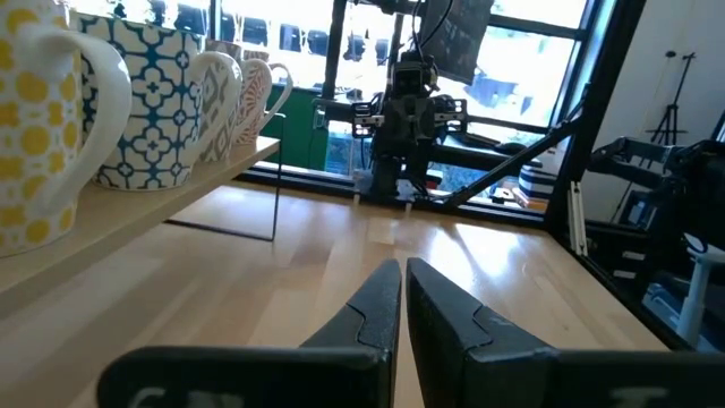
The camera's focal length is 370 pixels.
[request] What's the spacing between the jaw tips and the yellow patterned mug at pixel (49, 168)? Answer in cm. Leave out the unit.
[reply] 15.8
